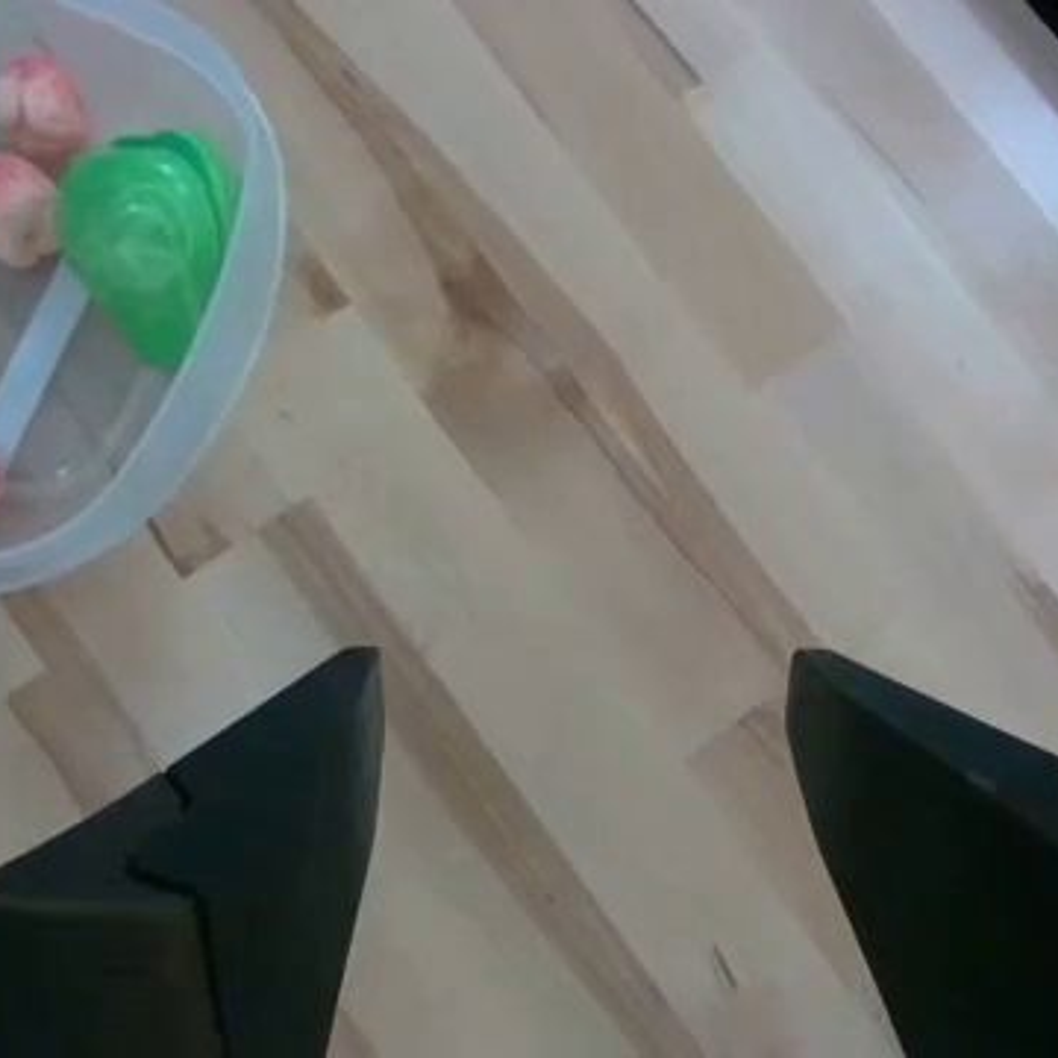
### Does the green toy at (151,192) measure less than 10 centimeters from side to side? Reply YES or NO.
YES

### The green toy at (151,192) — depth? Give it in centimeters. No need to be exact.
25

